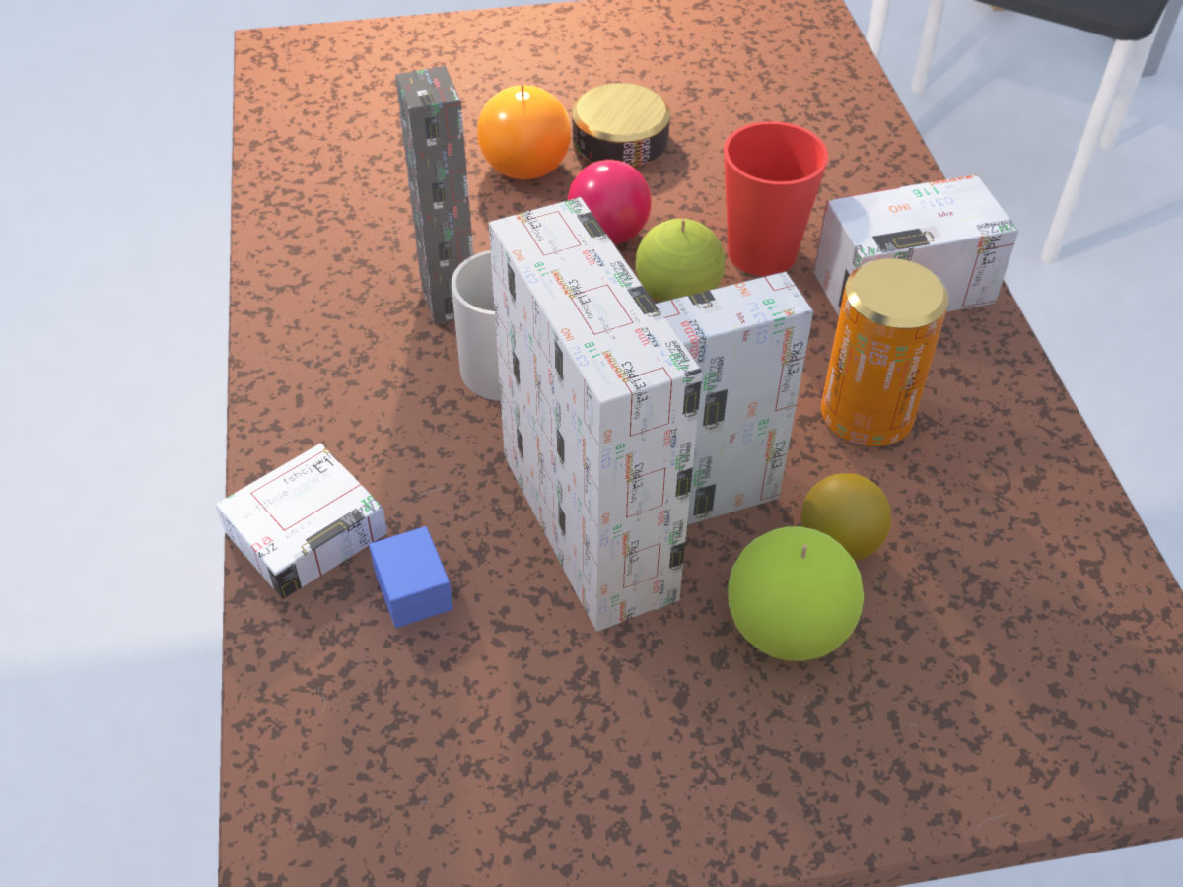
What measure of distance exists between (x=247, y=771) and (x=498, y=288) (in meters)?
0.314

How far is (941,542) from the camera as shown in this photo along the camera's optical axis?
2.777 feet

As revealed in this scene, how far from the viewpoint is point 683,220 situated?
95.0cm

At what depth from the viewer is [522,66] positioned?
1.214 meters

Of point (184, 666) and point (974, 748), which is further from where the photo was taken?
point (184, 666)

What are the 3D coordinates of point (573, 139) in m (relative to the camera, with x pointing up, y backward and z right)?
(0.265, -1.121, -0.016)

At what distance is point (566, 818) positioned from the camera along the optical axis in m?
0.718

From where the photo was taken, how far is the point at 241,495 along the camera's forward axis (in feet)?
2.729

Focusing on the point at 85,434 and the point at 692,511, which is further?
the point at 85,434

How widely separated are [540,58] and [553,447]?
59.5cm

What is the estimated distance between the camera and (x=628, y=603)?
31.12 inches

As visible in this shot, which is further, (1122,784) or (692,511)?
(692,511)

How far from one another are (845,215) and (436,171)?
0.305 metres

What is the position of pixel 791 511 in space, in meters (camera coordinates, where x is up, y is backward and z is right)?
(-0.045, -0.863, 0.134)

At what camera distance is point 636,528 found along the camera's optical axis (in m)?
0.736

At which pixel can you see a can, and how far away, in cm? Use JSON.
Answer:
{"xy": [620, 124], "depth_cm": 109.3}

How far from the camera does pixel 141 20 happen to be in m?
2.742

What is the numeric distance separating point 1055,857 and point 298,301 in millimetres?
657
